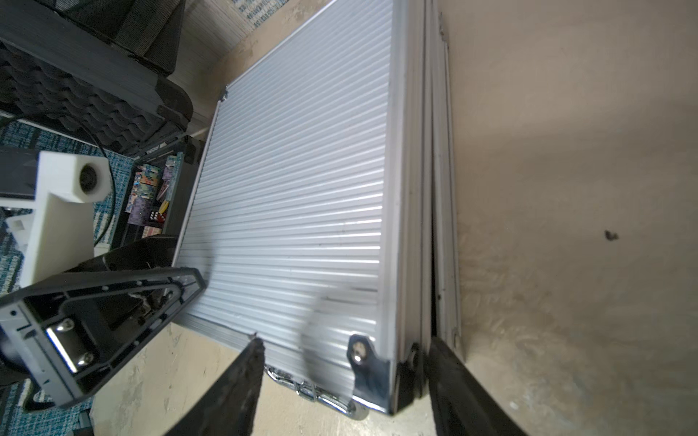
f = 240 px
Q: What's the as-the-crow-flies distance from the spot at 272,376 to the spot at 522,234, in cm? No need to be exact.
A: It comes to 14 cm.
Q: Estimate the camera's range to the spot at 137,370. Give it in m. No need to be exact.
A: Approximately 0.41 m.
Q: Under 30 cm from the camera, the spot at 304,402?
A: yes
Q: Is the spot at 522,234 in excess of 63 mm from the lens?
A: yes
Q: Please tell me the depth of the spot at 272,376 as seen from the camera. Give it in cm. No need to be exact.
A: The spot at 272,376 sits about 12 cm away.
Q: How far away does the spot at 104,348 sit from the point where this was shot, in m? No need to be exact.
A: Roughly 0.14 m.
